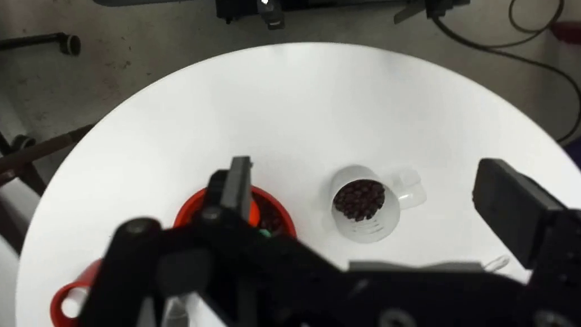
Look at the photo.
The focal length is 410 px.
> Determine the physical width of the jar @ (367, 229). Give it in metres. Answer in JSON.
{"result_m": 0.119}
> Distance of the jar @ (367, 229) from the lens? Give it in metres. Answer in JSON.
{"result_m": 0.584}
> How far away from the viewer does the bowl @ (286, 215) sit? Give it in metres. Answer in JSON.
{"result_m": 0.545}
